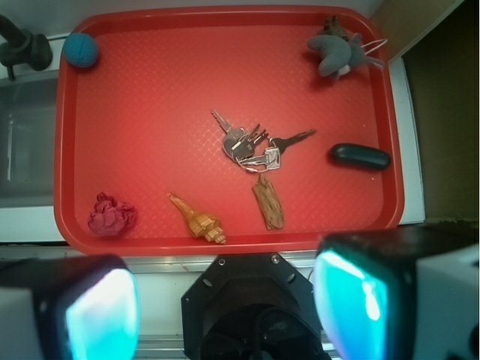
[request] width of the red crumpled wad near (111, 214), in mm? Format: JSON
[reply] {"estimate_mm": 45}
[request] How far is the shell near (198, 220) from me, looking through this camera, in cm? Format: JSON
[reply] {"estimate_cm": 27.9}
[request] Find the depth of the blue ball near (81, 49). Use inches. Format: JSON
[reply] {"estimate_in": 11.2}
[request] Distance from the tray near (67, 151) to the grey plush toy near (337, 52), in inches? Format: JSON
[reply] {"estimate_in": 13.2}
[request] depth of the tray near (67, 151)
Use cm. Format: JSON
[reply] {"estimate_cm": 28.8}
